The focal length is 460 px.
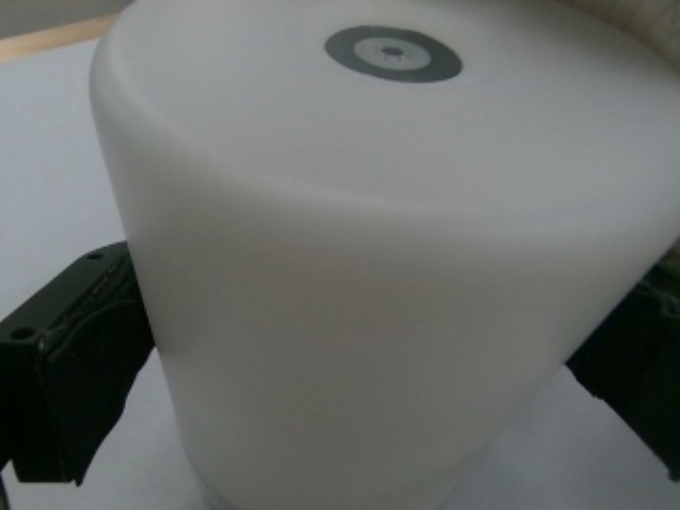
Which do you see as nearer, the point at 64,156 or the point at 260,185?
the point at 260,185

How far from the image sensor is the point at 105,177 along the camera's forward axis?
0.718 feet

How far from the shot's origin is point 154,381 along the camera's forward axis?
0.498ft

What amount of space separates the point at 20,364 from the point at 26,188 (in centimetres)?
18.7

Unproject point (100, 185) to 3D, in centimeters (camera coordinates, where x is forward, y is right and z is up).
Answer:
(21.4, -11.6, 3.4)

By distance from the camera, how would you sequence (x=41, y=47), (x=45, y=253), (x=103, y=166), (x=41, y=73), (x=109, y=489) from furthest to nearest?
(x=41, y=47)
(x=41, y=73)
(x=103, y=166)
(x=45, y=253)
(x=109, y=489)

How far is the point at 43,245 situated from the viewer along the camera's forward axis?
0.185 m

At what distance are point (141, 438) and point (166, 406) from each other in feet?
0.040

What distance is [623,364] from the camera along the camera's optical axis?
0.269 feet

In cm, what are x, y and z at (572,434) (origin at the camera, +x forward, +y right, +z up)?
(16.0, 7.7, -6.0)

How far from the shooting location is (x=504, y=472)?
0.148 meters

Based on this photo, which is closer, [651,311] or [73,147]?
[651,311]

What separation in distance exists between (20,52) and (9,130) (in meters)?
0.141

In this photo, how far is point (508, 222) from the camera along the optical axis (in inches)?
1.87

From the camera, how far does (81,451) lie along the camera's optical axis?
0.070 m

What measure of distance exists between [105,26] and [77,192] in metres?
0.249

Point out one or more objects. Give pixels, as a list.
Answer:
- cylinder [385, 245]

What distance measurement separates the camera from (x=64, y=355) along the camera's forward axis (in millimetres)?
63
